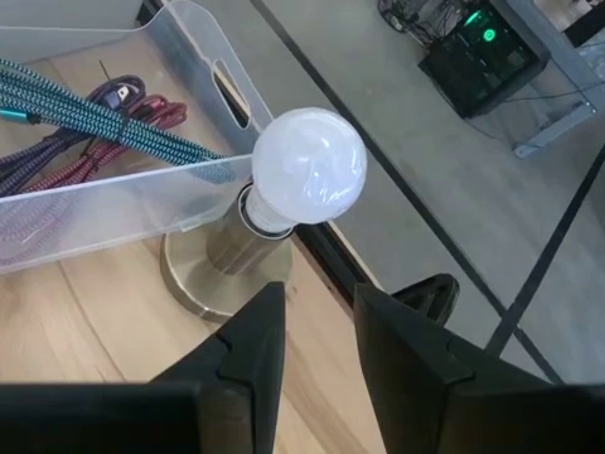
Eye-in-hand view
* **proximity winner the light bulb located at <306, 164> vs point <96, 40>:** the light bulb located at <306, 164>
* **point <290, 32> range from camera:** 209 centimetres
* **depth of point <398, 81>:** 240 centimetres
* **point <74, 154> depth estimate:** 27 centimetres
* **direct distance point <450, 343>–the light bulb located at <306, 164>:** 13 centimetres
